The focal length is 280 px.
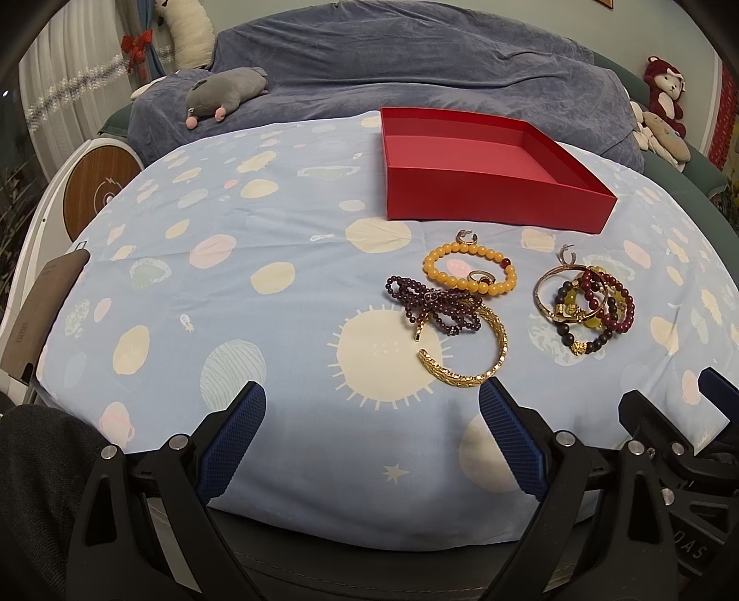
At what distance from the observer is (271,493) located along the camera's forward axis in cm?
11.1

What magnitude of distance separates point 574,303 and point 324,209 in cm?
23.1

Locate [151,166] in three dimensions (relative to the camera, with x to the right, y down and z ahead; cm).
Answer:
(-49.7, -30.5, 45.0)

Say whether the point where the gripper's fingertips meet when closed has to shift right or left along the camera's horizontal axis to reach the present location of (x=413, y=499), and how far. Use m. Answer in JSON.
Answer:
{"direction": "right", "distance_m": 0.020}

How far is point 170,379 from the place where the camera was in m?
0.150

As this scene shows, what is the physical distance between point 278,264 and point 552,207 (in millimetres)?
247

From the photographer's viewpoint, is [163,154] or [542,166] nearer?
[542,166]

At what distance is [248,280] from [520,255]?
0.218m

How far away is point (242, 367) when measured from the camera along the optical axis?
0.157m

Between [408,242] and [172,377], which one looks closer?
[172,377]

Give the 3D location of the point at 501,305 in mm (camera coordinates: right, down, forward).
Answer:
(90, 4, 180)

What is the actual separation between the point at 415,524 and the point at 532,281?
182mm

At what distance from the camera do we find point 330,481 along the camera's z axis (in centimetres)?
11.6

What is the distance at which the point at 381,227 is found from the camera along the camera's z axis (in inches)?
9.25

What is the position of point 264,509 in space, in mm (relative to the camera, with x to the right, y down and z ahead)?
(-52, 103, 105)

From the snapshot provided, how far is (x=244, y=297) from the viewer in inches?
7.58

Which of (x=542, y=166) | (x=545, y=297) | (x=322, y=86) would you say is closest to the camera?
(x=545, y=297)

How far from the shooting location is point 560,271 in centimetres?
19.6

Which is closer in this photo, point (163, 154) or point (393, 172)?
point (393, 172)

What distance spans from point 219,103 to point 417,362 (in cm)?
116.5

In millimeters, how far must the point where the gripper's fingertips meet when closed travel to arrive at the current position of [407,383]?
30

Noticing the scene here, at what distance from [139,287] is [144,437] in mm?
148

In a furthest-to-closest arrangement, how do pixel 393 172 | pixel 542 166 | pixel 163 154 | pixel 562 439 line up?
pixel 163 154 → pixel 542 166 → pixel 393 172 → pixel 562 439

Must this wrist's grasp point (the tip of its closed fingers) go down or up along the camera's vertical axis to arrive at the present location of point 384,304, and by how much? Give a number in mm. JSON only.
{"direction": "up", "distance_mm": 32}

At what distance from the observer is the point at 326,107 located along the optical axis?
0.794 metres

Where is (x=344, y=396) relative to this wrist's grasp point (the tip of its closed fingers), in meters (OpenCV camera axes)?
(-0.014, 0.016, 0.015)

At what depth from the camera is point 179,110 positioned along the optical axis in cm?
77.5
